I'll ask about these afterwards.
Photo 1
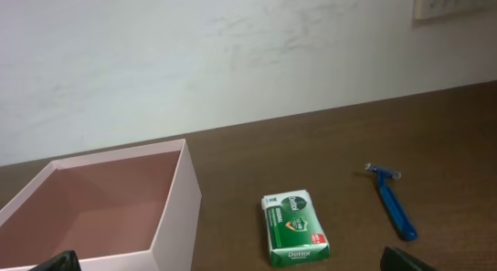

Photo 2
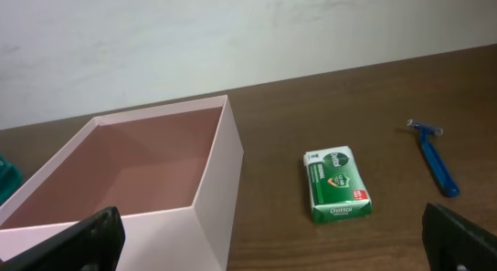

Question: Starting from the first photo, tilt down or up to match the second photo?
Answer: down

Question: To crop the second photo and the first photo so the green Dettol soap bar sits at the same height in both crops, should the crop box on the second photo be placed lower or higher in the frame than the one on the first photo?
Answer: higher

